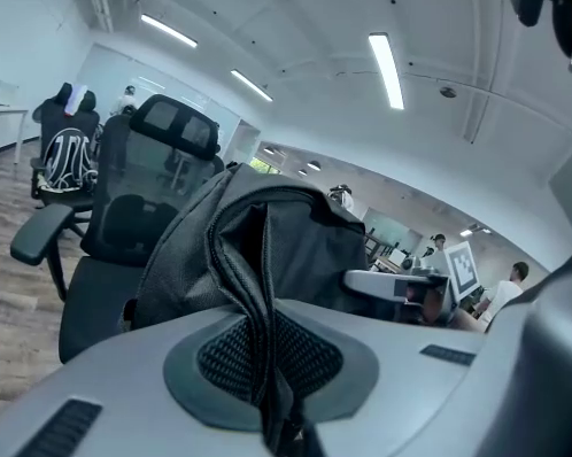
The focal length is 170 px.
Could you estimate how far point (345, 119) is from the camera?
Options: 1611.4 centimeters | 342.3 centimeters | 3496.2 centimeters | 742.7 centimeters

342.3 centimeters

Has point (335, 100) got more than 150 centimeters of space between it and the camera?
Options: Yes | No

Yes

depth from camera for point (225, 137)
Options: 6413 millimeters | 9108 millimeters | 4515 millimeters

4515 millimeters

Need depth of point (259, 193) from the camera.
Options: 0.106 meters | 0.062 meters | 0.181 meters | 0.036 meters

0.106 meters

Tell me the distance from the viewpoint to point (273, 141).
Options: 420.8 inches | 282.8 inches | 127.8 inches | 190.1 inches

190.1 inches

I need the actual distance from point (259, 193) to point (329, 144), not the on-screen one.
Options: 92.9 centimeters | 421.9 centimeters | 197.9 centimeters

421.9 centimeters

